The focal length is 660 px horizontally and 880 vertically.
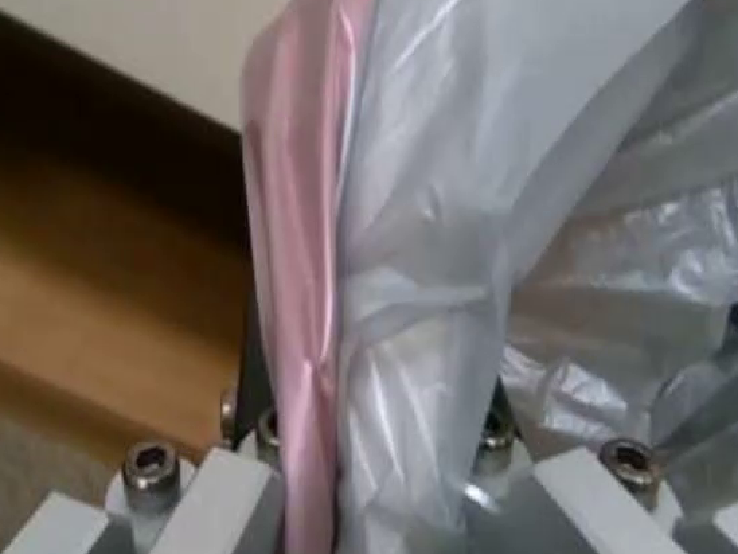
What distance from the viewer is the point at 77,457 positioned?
52.8 centimetres

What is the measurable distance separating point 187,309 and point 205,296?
0.074 ft

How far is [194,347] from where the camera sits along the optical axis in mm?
570

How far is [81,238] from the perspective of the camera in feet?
1.840

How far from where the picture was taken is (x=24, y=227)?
0.534 metres

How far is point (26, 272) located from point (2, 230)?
0.036 meters

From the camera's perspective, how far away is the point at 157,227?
611 millimetres

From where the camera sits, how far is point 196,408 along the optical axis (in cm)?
53.9

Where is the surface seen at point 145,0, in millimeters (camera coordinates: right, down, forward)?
(-117, -108, 329)

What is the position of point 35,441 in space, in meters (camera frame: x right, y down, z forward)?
(-0.277, 0.103, 0.516)

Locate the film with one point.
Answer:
(446, 219)

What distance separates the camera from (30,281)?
1.696 ft

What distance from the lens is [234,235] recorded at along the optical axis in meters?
0.652

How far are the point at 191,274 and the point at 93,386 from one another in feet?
0.438
